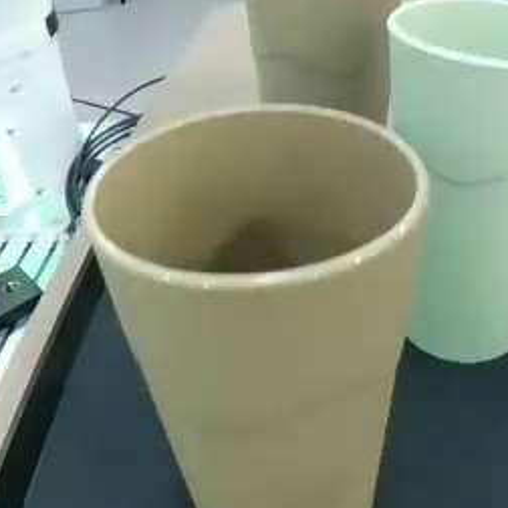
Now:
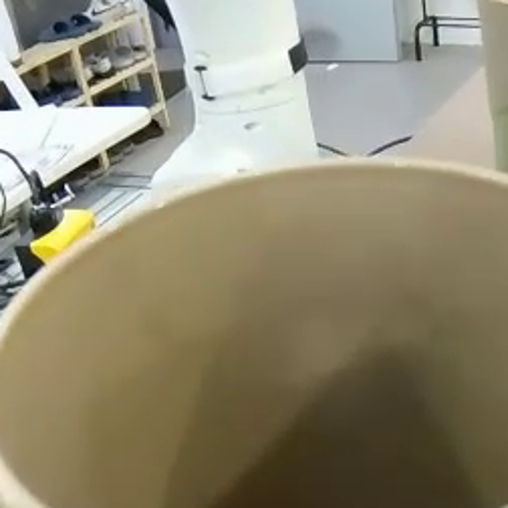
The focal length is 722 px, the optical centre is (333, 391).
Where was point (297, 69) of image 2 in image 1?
[52, 33]
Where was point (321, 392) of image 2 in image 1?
[227, 237]
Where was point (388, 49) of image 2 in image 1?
out of view
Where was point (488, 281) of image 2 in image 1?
[319, 158]
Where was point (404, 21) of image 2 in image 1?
out of view
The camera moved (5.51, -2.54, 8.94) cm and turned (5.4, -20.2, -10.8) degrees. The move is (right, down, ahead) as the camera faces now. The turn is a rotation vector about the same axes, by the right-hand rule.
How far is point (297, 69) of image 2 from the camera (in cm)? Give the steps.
Same point in image 1: (52, 33)
Lens distortion: too large to triangulate
Estimated depth: about 62.2 cm
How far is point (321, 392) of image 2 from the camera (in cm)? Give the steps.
Same point in image 1: (227, 237)
Lens distortion: small
Corrected for the turn = (227, 237) rotated by (-5.4, 20.2, 10.8) degrees = (507, 312)
Disparity in x = 507 - 321 = 186 px
Pixels from centre = 507 - 333 = 174 px
Depth = (focal length * move right - pixels from centre * move ahead) / disparity = (722 * 5.51 - 174 * 8.94) / 186 = (3978.22 - 1555.56) / 186 = 2422.66 / 186 = 13.0 cm
